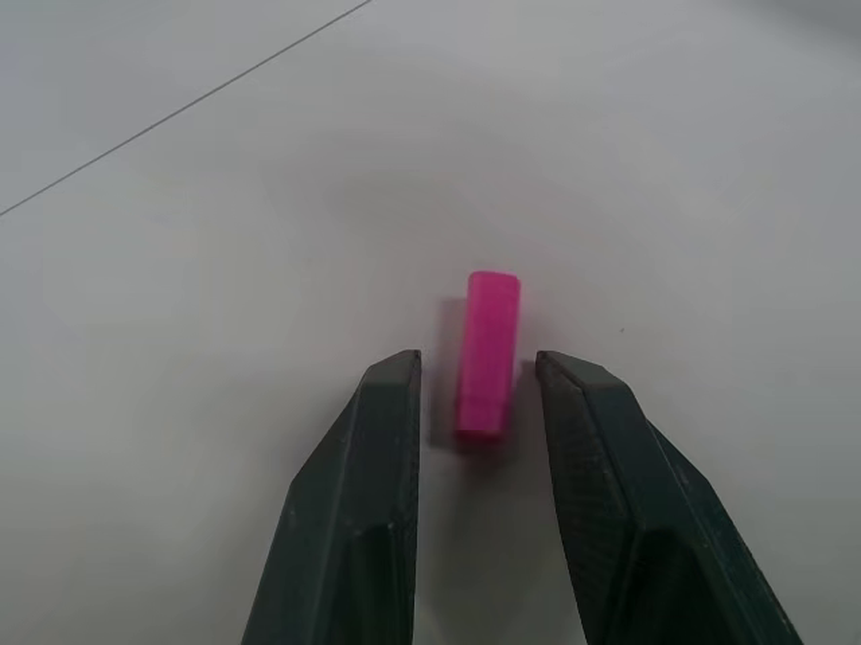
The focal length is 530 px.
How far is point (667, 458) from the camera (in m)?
0.07
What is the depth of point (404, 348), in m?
0.10
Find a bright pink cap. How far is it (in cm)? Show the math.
Pixel: (494, 292)
Edge pixels: (480, 441), (495, 273)
Size in the image = sqrt((495 - 480)^2 + (441 - 273)^2) = 169 px
Real size: about 3.1 cm
Depth = focal length * real size / size in the image = 530 * 3.1 / 169 = 9.7 cm
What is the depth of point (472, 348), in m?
0.09
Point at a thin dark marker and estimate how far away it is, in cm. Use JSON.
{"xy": [73, 171], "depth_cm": 12.9}
